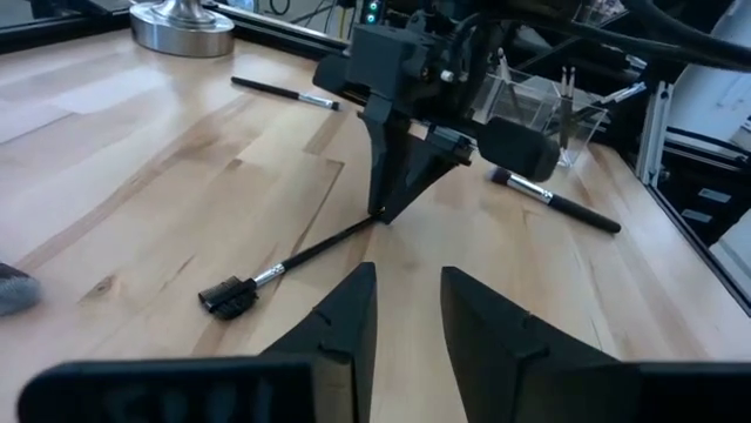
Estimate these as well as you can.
If the black handle at [575, 210] and the brush handle at [309, 253] swapped places, would the black handle at [575, 210] look smaller to the camera afterward? Answer: no
Turning the picture 90 degrees anticlockwise into portrait, which half would hold the black handle at [575, 210], the bottom or top? Answer: top
From the viewpoint of someone looking back toward the camera, is the black handle at [575, 210] on their right or left? Answer: left
